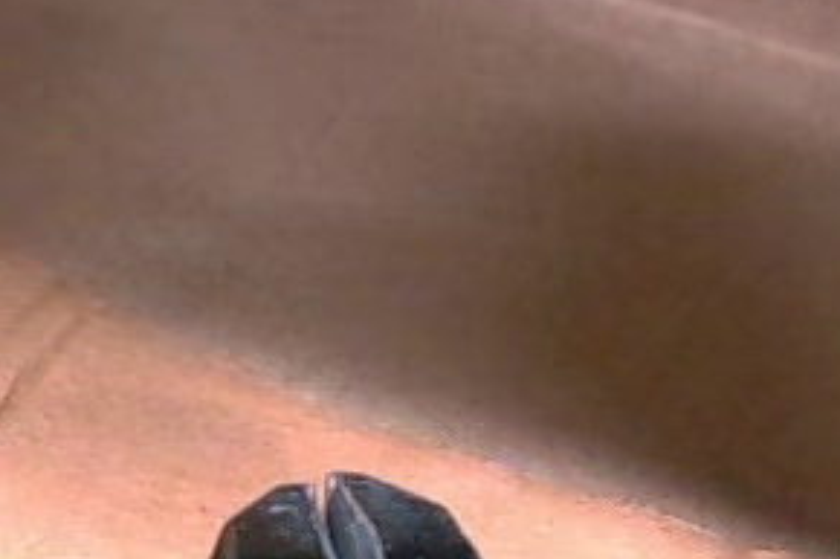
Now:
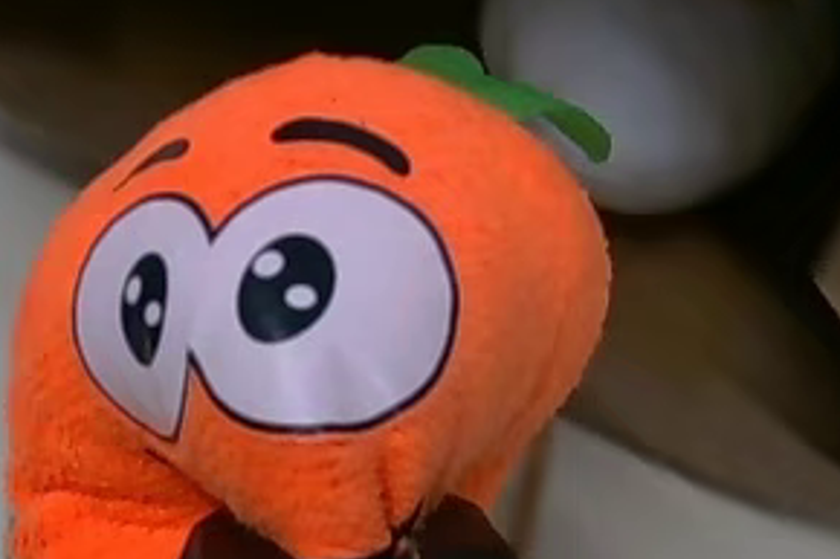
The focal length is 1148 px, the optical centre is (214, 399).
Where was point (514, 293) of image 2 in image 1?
moved
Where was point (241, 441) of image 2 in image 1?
moved
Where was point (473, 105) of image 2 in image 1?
moved
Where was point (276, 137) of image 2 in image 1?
moved
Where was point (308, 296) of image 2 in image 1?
moved
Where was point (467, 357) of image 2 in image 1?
moved
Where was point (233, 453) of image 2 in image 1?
moved
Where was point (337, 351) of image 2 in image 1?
moved
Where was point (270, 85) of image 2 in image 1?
moved
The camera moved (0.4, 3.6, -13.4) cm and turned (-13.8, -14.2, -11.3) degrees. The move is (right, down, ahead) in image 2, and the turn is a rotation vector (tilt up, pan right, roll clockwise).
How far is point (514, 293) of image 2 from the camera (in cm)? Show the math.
Match in image 1: it moved, so can't triangulate
Depth ≈ 9.0 cm
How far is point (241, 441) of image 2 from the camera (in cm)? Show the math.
Match in image 1: it moved, so can't triangulate
Depth ≈ 8.3 cm
